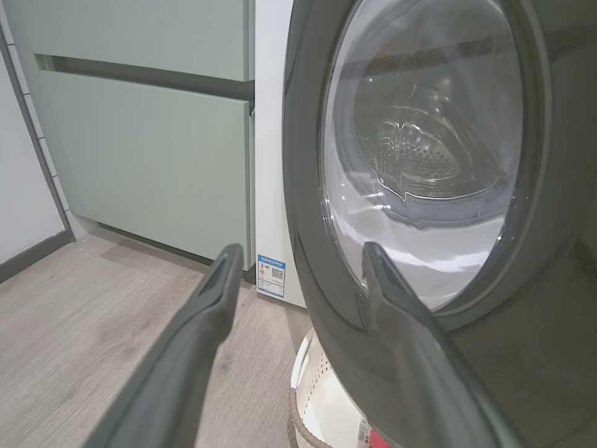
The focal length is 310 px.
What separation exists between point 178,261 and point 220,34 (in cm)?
65.0

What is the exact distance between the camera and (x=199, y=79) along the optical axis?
1.731ft

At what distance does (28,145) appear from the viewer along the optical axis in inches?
30.21

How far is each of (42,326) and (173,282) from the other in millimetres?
293

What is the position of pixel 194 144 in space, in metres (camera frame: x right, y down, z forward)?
(-0.201, -0.154, 0.597)

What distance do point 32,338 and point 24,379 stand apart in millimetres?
106

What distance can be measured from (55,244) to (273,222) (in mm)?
730

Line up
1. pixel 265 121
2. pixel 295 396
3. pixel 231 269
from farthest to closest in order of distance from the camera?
pixel 265 121 > pixel 295 396 > pixel 231 269

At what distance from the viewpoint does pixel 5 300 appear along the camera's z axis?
752mm

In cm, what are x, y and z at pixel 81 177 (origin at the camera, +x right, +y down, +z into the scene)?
(-56.2, -12.2, 80.1)

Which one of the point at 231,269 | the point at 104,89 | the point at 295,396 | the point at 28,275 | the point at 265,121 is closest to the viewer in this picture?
the point at 231,269

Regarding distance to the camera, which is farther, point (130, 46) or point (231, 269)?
point (130, 46)

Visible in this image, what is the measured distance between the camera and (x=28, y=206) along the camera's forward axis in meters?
0.816

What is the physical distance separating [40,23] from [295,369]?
2.629ft

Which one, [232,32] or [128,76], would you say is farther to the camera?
[128,76]

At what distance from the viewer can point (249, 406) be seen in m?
0.570

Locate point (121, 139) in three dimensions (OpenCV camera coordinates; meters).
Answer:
(-0.384, -0.184, 0.668)

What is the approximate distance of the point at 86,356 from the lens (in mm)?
653

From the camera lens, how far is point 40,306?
0.748 meters

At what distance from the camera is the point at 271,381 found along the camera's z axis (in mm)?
610

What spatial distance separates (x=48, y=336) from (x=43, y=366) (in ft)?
0.264

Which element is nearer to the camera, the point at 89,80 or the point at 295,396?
the point at 295,396

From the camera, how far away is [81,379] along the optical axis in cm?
61.0
